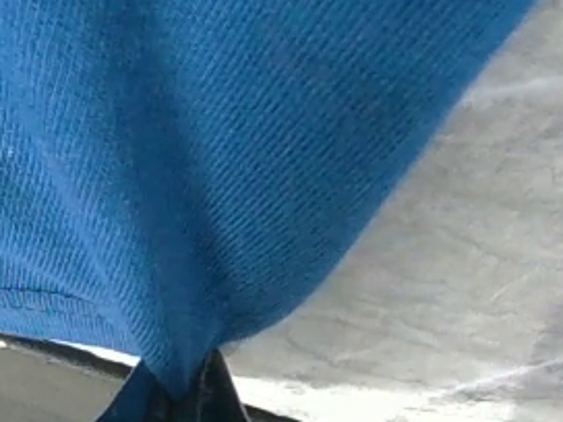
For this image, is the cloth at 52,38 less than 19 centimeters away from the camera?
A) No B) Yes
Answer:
B
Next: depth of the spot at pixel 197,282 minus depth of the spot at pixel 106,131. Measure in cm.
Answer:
2.0 centimeters
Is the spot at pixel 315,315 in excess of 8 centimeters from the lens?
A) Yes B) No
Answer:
A
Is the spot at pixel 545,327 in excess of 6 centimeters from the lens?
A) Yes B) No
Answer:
A
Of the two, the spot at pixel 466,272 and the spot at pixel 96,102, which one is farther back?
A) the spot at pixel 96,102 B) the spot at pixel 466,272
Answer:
B
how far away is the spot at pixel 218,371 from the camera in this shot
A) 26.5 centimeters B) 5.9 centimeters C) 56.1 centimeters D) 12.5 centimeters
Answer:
D
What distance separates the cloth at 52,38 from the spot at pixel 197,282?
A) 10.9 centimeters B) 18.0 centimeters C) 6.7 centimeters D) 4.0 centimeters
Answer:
D
